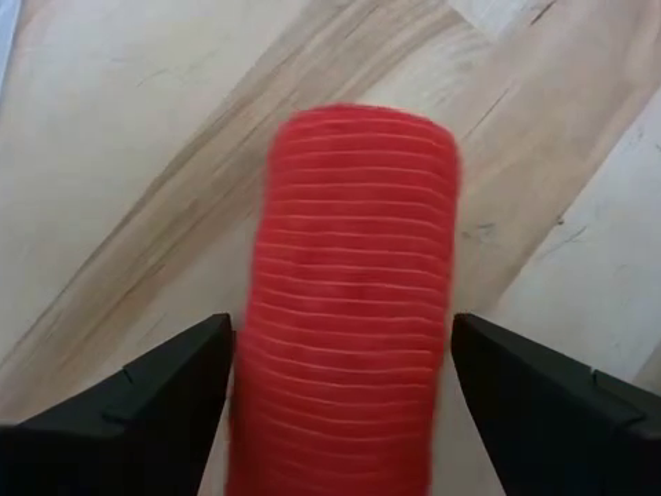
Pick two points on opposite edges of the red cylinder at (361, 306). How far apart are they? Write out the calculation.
Physical size: about 4.1 cm
Endpoints: (250, 295), (445, 316)
Size in the image = sqrt((445 - 250)^2 + (316 - 295)^2) = 196 px
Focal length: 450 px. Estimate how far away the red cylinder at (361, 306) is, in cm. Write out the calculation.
Depth = focal length * physical size / size in the image = 450 * 4.1 / 196 = 9.4 cm
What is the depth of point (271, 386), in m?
0.088
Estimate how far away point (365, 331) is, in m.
0.085
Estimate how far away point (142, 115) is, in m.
0.104
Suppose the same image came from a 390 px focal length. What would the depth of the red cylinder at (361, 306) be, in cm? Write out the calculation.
Depth = focal length * physical size / size in the image = 390 * 4.1 / 196 = 8.2 cm
